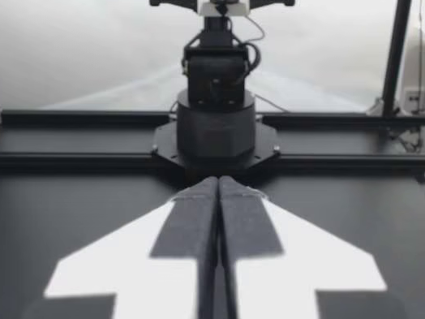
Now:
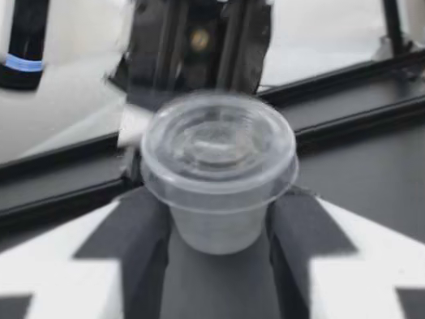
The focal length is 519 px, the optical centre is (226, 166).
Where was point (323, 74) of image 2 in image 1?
[323, 113]
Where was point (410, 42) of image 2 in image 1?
[398, 108]
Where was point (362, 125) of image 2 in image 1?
[347, 164]
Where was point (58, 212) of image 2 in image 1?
[87, 166]
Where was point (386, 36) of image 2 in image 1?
[381, 98]
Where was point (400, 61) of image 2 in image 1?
[386, 120]
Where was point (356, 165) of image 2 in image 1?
[337, 194]
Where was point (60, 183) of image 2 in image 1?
[87, 142]
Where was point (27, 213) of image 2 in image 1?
[60, 160]
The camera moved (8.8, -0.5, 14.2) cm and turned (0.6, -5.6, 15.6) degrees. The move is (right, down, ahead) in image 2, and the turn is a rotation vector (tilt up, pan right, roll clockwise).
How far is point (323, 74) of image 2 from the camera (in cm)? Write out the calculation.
Match in image 1: (323, 113)
Lens distortion: small
Without the rotation = (323, 113) rotated by (-0.6, 5.6, -15.6) degrees = (358, 86)
Shift in x = 358 − 323 = 35 px
Pixels from centre = 358 − 226 = 132 px
Depth = (focal length × move right − pixels from centre × move ahead) / shift = (519 × 8.8 − 132 × 14.2) / 35 = (4567.2 − 1874.4) / 35 = 2692.8 / 35 = 76.9 cm
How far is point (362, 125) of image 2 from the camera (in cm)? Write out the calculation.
Match in image 1: (347, 164)
Lens distortion: small
Without the rotation = (347, 164) rotated by (-0.6, 5.6, -15.6) degrees = (397, 129)
Shift in x = 397 − 362 = 35 px
Pixels from centre = 397 − 226 = 171 px
Depth = (focal length × move right − pixels from centre × move ahead) / shift = (519 × 8.8 − 171 × 14.2) / 35 = (4567.2 − 2428.2) / 35 = 2139 / 35 = 61.1 cm
